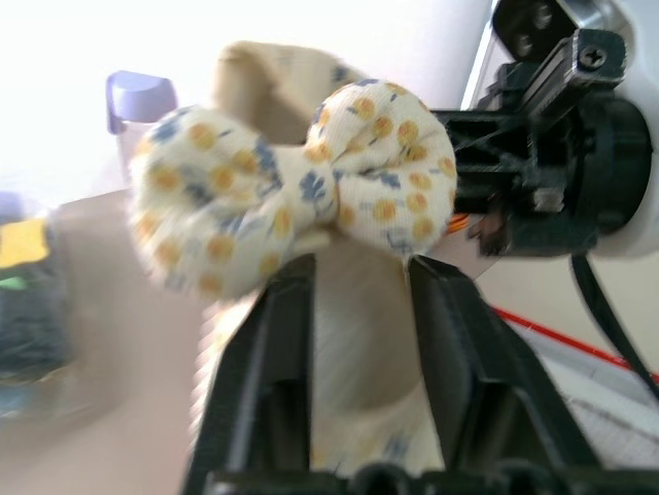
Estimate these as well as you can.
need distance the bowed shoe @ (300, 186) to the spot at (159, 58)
It comes to 467mm.
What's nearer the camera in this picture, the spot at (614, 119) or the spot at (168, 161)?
The spot at (168, 161), by the look of it.
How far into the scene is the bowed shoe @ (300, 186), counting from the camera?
The bowed shoe @ (300, 186) sits about 81mm away.
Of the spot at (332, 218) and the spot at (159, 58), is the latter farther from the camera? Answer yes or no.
yes
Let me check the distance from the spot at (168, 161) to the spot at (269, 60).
Roughly 37mm in a straight line.
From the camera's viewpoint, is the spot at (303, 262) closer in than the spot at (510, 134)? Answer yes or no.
yes
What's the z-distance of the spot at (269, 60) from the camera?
95mm from the camera.
